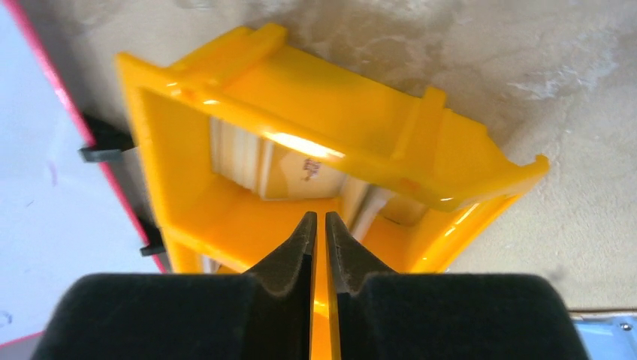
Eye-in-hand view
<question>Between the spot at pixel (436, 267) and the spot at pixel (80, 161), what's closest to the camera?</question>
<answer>spot at pixel (436, 267)</answer>
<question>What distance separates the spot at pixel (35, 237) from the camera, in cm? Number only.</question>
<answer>31.6</answer>
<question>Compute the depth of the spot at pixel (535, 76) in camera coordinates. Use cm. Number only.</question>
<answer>14.6</answer>
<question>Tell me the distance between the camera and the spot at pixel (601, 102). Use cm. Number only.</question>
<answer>14.2</answer>
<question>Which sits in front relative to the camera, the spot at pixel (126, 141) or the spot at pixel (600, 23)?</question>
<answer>spot at pixel (600, 23)</answer>
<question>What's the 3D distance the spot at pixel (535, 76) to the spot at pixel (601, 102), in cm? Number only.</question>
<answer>3.0</answer>
